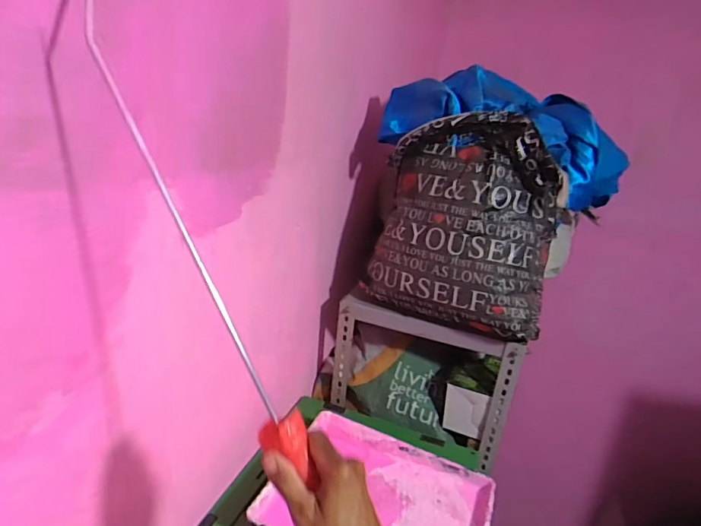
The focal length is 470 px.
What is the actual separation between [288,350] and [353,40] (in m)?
0.876

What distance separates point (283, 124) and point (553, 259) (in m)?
0.885

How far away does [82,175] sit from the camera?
1.484ft

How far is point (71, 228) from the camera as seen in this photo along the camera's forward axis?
45.0 cm

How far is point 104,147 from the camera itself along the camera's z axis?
0.469m

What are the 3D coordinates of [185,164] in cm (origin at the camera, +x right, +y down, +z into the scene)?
(-20.4, -12.1, 58.0)

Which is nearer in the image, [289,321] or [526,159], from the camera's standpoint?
[526,159]

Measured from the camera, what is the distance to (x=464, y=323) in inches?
36.58

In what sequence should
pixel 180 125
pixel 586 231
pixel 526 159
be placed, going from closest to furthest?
pixel 180 125, pixel 526 159, pixel 586 231

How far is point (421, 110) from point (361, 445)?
702 mm

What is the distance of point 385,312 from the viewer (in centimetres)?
102.0

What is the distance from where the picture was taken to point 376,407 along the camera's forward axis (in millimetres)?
1102

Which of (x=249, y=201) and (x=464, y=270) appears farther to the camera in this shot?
(x=464, y=270)

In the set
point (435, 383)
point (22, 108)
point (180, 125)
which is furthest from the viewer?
point (435, 383)

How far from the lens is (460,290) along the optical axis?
883 millimetres

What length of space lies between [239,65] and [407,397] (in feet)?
2.608

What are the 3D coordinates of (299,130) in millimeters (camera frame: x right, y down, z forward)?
(-89, -234, 832)

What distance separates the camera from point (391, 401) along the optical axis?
1.096m

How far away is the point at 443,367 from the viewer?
113.7 cm

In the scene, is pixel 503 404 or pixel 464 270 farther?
pixel 503 404

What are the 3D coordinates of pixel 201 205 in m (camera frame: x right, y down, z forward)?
(-0.200, -0.077, 0.631)

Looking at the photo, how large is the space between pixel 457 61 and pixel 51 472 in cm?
166.1

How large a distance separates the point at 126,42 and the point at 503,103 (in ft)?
2.484
